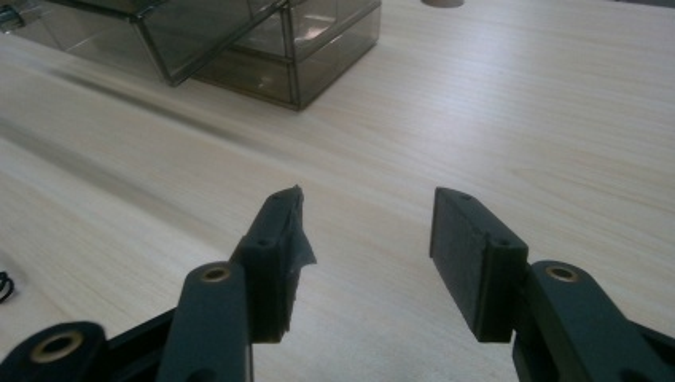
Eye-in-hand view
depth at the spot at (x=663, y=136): 19.7 centimeters.
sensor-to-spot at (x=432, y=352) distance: 13.1 centimeters.
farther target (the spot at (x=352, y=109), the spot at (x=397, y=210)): The spot at (x=352, y=109).
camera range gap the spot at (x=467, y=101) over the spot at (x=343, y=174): 3.6 centimeters.
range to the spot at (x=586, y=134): 20.4 centimeters.
